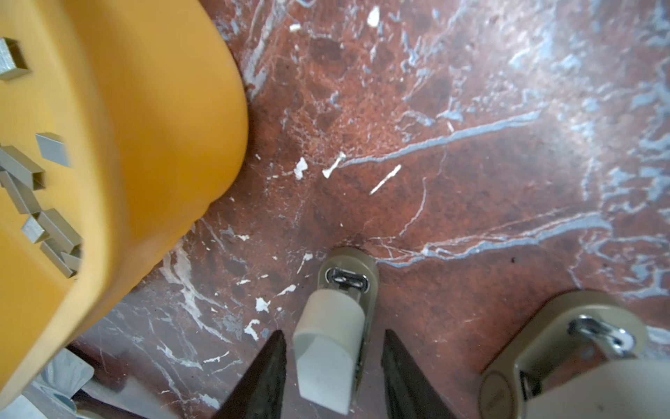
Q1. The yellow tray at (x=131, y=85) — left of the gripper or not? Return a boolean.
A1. true

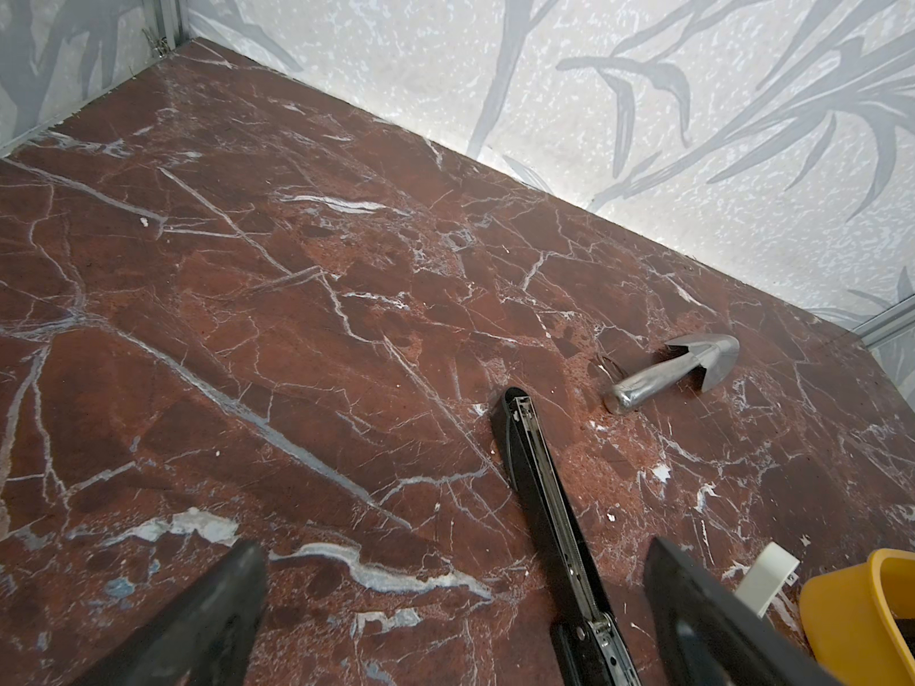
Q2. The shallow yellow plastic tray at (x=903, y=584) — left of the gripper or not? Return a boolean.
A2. false

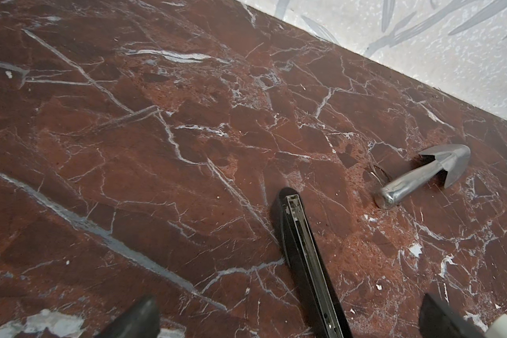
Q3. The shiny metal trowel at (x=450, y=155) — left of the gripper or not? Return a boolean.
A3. false

